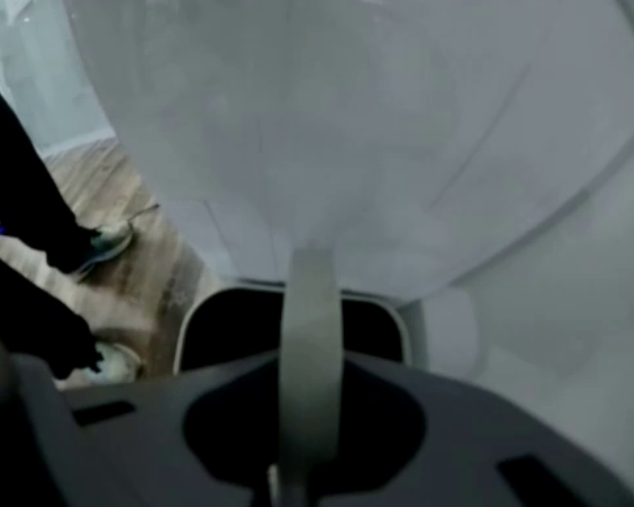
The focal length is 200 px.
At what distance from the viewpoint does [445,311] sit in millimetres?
225

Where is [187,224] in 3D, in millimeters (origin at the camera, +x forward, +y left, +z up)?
(122, 91, 21)

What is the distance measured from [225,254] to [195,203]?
0.212 feet

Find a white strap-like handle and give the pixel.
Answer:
(313, 341)

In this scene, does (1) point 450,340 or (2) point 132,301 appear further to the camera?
(2) point 132,301

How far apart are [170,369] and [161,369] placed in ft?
0.087

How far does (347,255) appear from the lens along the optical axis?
15.1cm

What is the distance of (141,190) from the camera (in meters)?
0.574

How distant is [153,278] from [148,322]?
0.119 meters

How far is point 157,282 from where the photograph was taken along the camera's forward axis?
1.442 feet

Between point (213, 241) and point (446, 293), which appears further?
point (446, 293)

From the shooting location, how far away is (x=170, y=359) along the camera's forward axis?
1.205 ft

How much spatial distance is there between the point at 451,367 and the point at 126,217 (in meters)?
0.933

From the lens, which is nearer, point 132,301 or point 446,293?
point 446,293

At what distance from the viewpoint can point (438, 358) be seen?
0.736 feet

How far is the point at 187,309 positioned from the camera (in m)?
0.428

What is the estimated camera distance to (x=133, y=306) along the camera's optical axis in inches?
15.70

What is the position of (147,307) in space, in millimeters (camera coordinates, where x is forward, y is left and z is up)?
(406, 445, -144)
